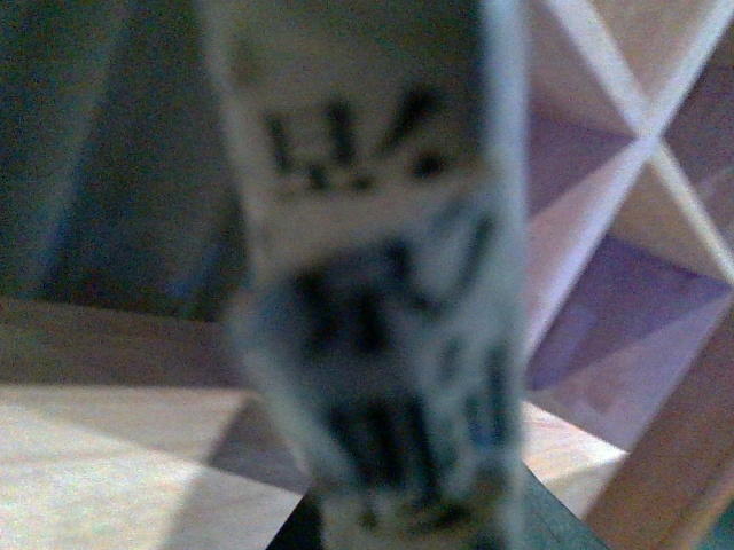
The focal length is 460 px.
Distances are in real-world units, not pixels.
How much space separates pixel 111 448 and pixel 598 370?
0.837 metres

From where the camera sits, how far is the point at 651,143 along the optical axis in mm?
298

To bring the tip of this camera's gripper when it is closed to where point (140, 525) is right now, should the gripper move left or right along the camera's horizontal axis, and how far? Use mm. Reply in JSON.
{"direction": "left", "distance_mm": 132}

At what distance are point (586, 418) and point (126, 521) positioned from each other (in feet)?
2.730

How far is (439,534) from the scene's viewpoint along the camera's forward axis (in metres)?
0.071

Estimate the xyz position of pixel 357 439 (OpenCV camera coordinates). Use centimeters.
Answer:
(-0.2, 2.6, 7.4)

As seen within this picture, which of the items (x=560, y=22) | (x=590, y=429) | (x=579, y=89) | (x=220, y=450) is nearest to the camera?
(x=560, y=22)

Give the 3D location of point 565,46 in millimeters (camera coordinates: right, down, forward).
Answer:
(93, -110, 212)

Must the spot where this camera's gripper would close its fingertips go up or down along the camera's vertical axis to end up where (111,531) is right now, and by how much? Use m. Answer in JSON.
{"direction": "down", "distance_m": 0.109}

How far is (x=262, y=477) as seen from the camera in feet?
1.062

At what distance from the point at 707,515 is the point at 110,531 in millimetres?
964

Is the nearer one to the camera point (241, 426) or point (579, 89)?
point (579, 89)

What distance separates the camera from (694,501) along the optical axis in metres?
0.807

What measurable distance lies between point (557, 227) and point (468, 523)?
0.284 meters

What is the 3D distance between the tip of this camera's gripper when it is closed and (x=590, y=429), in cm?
89.5

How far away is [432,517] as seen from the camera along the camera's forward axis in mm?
70

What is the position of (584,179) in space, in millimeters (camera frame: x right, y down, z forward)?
(147, -69, 307)

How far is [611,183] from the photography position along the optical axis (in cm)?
29.8

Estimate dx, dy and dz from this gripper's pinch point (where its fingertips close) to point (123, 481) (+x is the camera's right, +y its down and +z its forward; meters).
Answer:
(-0.153, 0.097, 0.167)

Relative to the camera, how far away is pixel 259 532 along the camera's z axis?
279mm

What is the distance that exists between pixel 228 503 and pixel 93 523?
7.8cm

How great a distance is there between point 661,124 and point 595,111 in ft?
0.175

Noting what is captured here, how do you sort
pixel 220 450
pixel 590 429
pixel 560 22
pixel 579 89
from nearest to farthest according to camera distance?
pixel 560 22 < pixel 579 89 < pixel 220 450 < pixel 590 429

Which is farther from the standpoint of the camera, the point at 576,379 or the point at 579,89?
the point at 576,379

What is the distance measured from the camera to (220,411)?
37.3 cm

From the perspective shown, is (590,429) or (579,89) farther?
(590,429)

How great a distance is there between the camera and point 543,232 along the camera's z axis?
1.051ft
